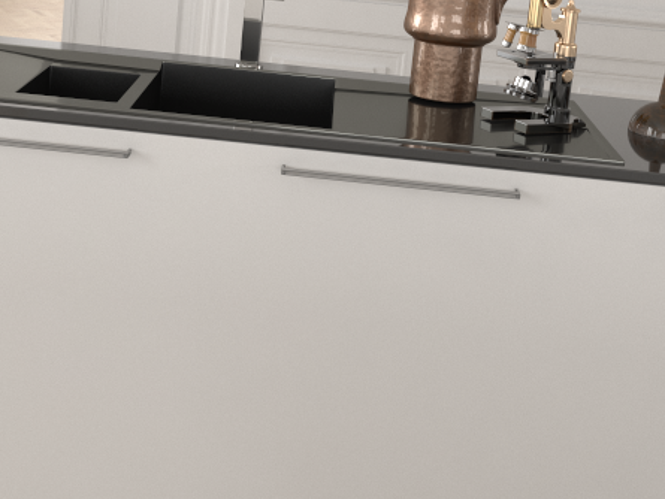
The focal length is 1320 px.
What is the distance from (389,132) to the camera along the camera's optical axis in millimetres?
2202

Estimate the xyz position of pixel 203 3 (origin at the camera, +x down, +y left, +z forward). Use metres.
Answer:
(-0.93, 0.49, 4.92)

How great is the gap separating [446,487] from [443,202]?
482 mm

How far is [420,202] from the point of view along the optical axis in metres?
2.11

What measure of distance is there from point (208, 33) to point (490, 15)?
266 centimetres

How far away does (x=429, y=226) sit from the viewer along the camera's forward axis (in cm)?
212

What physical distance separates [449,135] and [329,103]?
0.42 metres

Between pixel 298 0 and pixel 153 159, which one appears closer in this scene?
pixel 153 159

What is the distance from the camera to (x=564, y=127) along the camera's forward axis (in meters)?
2.30

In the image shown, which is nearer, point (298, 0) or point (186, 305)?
point (186, 305)

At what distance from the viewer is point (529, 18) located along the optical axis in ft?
7.44

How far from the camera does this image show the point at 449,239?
2.13m

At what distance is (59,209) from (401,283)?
1.84ft

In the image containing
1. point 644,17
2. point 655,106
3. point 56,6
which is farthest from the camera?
point 56,6

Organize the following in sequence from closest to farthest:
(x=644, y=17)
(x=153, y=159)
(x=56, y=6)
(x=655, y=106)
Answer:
(x=153, y=159) < (x=655, y=106) < (x=644, y=17) < (x=56, y=6)

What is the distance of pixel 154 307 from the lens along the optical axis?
217 cm

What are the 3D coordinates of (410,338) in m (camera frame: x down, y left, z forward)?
(0.14, -0.12, 2.18)

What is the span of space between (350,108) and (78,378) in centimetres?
66

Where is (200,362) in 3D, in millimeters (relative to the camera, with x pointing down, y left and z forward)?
(181, 215, 2195)

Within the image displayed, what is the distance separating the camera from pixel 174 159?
6.86ft

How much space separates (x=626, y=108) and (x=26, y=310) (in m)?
1.21

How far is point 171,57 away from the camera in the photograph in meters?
2.62

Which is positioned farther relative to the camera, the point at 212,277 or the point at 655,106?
the point at 655,106
